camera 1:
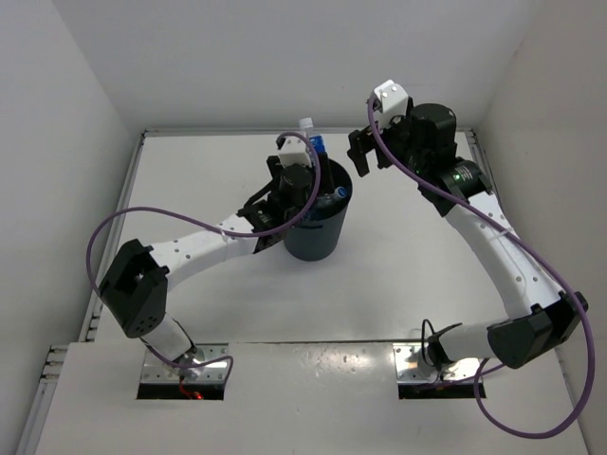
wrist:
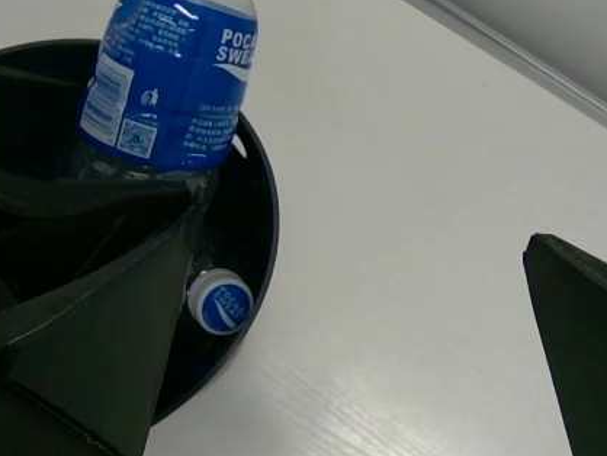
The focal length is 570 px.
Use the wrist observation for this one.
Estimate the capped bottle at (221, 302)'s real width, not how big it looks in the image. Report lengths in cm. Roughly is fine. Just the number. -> 4
